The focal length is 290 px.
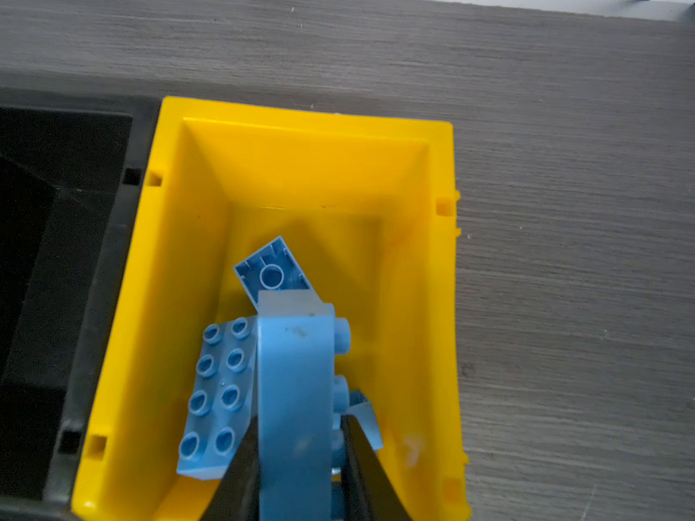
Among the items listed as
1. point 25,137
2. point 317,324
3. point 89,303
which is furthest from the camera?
point 25,137

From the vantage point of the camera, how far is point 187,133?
0.382 feet

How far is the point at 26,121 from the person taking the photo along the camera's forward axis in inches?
4.51

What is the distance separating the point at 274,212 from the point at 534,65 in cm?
23.0

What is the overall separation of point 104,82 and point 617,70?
397 mm

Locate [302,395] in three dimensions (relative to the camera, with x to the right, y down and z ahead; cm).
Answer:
(-1.1, 3.1, 7.0)

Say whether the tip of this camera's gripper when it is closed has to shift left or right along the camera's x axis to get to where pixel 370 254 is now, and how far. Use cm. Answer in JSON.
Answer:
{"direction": "right", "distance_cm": 2.5}

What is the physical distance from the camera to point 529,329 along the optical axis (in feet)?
0.641

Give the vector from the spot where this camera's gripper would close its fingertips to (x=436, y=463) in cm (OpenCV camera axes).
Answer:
(3.9, 0.9, 0.3)

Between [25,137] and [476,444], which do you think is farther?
[476,444]

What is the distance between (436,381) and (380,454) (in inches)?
2.77

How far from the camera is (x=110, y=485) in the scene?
8.4 centimetres

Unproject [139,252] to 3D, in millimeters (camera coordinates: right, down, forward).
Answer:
(-76, -3, 97)

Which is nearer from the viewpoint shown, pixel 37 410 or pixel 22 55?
pixel 37 410

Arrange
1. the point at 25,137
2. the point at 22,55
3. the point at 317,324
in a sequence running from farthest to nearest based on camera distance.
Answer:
the point at 22,55, the point at 25,137, the point at 317,324

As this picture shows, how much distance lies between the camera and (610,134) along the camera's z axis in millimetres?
237

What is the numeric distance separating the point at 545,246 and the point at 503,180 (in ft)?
0.161

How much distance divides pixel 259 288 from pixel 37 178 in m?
0.158

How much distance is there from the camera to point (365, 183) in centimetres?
15.3

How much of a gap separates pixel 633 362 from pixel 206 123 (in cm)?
26.5

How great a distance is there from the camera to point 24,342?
152mm

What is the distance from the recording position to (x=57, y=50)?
8.23 inches

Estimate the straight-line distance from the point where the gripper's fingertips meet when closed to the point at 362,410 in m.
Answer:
0.053

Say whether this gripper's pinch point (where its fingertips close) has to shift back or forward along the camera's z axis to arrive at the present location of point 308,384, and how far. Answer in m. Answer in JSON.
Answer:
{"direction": "back", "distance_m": 0.024}

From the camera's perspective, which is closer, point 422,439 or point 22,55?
point 422,439

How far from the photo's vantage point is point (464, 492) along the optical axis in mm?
96

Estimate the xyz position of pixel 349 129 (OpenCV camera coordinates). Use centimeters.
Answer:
(0.0, -5.0, 12.1)
